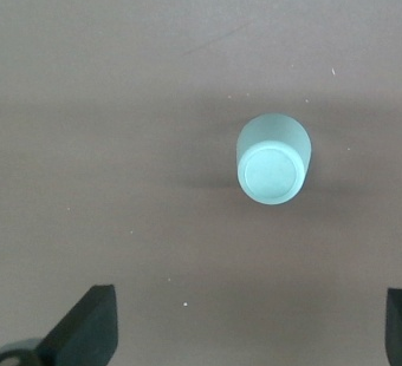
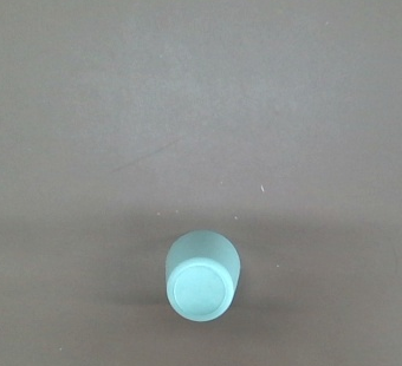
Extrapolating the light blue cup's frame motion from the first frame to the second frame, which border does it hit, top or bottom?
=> Bottom.
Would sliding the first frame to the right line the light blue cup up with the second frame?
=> No.
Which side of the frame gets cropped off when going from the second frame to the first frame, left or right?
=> Right.
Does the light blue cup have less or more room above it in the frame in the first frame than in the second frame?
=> Less.
